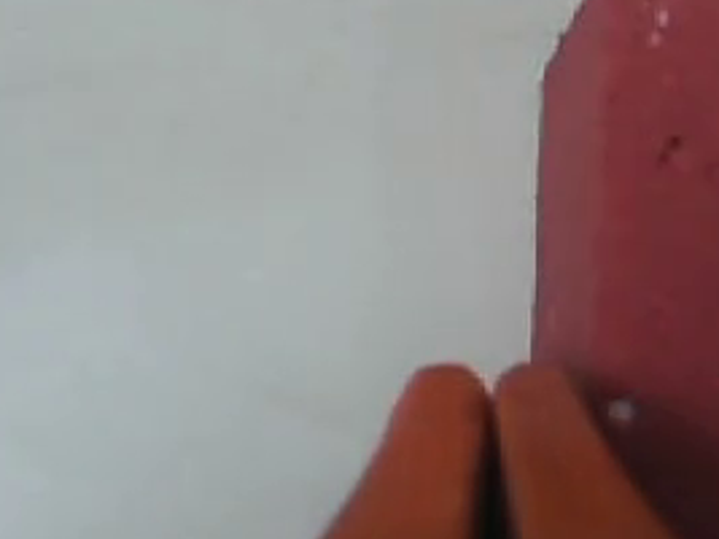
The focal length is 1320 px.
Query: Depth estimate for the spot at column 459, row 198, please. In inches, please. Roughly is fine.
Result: 7 inches
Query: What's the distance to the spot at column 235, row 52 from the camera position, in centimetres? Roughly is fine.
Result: 17 centimetres
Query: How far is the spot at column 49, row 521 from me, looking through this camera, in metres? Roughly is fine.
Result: 0.17 metres
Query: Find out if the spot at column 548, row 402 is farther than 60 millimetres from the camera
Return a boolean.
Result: true
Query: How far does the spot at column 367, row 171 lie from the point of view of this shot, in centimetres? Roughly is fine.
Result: 17 centimetres
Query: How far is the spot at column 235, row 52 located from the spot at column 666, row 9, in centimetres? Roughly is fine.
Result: 7 centimetres
